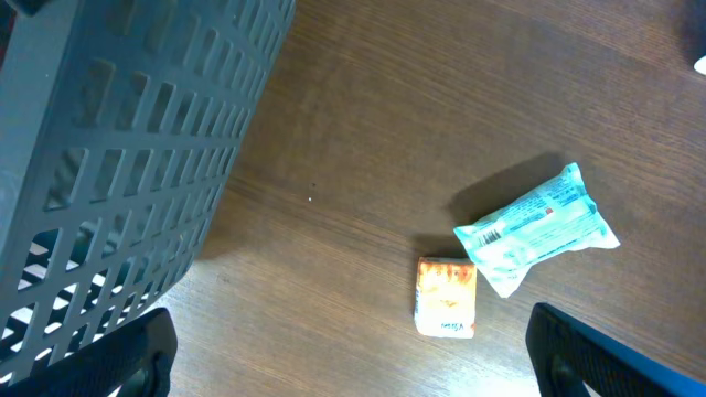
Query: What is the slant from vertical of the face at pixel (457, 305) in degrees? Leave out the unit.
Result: 86
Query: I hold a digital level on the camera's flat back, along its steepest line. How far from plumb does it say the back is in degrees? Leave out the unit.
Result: 83
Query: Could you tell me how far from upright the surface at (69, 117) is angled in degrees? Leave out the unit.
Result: 14
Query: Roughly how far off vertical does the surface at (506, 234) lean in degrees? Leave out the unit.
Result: 71
